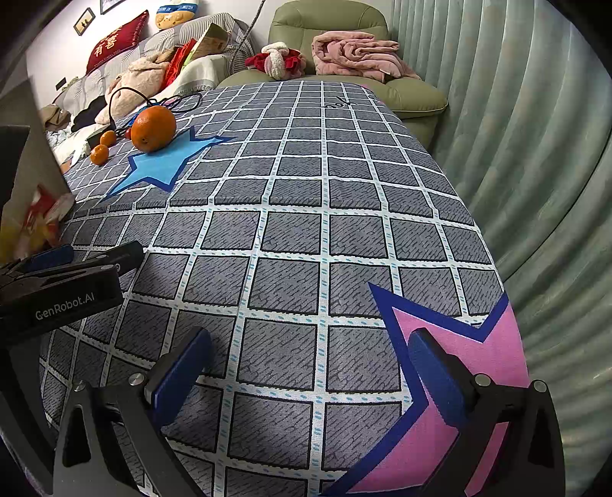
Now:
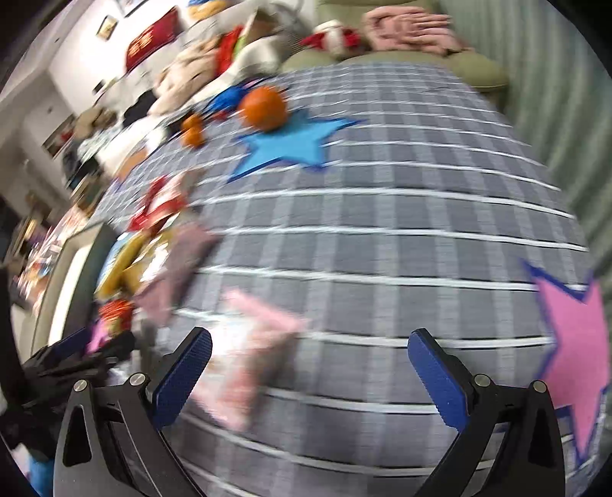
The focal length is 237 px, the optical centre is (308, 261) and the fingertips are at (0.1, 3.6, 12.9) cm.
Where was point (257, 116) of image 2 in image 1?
[139, 136]
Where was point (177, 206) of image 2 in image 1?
[60, 223]
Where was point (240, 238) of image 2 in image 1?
[87, 254]
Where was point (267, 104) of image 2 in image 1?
[148, 123]
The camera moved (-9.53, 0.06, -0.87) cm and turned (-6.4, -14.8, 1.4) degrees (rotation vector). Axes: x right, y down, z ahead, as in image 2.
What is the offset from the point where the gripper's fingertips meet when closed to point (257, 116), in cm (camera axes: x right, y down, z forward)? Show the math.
Match in image 1: (139, 136)
Lens distortion: too large to triangulate
Depth ≈ 23.3 cm
Right of the camera ≈ -5.9 cm
Down from the camera ≈ -16.9 cm
From the fingertips = (right, down, depth) - fingertips = (-5.9, -16.9, 23.3) - (0.1, 3.6, 12.9) = (-6.0, -20.5, 10.4) cm
Would the fingertips close on that exact spot? no
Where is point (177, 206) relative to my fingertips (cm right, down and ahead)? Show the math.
Match in image 1: (60, 223)
Lens distortion: too large to triangulate
Depth ≈ 20.6 cm
Right of the camera ≈ -13.2 cm
Down from the camera ≈ -5.5 cm
From the fingertips = (right, down, depth) - fingertips = (-13.2, -5.5, 20.6) - (0.1, 3.6, 12.9) = (-13.3, -9.1, 7.7) cm
Would the fingertips close on that exact spot? no
